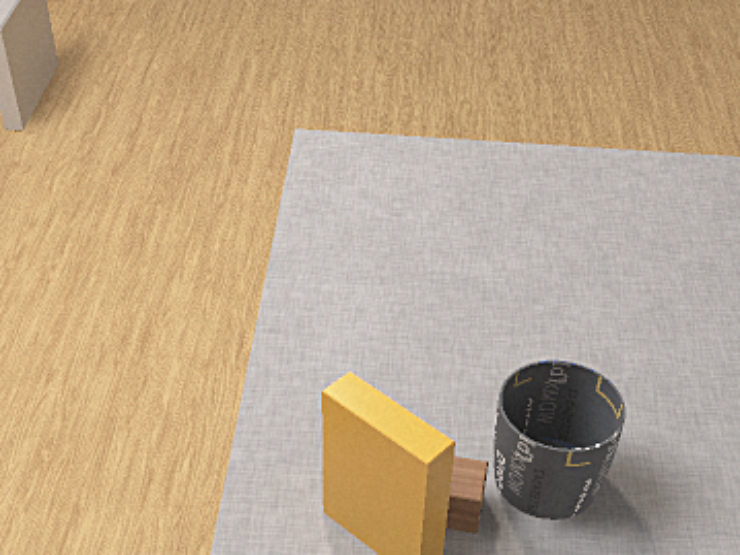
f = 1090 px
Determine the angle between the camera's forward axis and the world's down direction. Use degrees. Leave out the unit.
51
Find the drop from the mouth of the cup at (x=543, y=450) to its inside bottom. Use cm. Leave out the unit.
7
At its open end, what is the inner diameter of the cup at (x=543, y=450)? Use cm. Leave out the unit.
8
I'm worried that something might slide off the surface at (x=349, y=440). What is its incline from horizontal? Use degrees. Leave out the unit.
90
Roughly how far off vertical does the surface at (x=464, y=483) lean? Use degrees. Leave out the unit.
90
